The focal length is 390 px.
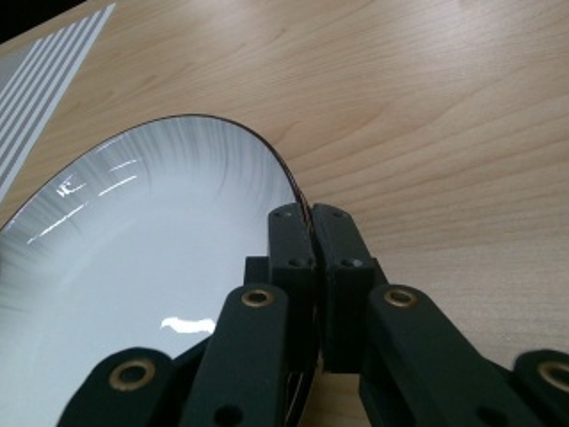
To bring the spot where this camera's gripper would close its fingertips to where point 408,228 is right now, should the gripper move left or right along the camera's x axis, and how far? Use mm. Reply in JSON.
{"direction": "right", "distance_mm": 44}

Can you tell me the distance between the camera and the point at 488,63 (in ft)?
0.610

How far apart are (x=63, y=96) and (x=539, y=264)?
1.360ft

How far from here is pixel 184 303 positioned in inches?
6.59

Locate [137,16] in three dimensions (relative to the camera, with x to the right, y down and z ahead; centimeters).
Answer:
(-15.7, -21.0, 40.7)

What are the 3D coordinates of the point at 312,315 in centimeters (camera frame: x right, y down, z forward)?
(0.6, 2.1, 8.0)

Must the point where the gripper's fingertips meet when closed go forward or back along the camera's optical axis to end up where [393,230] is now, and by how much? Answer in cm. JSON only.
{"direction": "forward", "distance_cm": 4.8}

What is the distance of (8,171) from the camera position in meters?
0.338

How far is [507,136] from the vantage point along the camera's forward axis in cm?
16.2

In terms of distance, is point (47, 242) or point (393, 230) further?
point (47, 242)

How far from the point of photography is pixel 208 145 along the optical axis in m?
0.175

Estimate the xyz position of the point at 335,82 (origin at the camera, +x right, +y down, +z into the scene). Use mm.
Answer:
(29, -75, 221)

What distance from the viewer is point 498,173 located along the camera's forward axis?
155 millimetres

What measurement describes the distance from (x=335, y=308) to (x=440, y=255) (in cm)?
8.4

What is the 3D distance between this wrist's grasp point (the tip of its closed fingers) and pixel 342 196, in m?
0.071

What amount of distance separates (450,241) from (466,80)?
3.37 inches

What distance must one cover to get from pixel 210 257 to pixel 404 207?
0.087 m

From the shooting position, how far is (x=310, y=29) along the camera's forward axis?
0.260 meters

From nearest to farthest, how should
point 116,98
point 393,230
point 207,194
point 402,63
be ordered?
point 393,230 → point 207,194 → point 402,63 → point 116,98

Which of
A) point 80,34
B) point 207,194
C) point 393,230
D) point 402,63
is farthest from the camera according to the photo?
point 80,34

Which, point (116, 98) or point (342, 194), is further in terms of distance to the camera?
point (116, 98)

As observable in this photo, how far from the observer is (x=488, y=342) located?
12.7 centimetres

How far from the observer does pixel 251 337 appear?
6.0 cm

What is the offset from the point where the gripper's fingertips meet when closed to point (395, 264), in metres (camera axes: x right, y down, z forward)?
(0.038, 0.011, 0.040)

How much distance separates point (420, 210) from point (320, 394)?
0.267 ft

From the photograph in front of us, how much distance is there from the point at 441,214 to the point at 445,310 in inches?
1.54

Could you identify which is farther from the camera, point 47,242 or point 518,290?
point 47,242
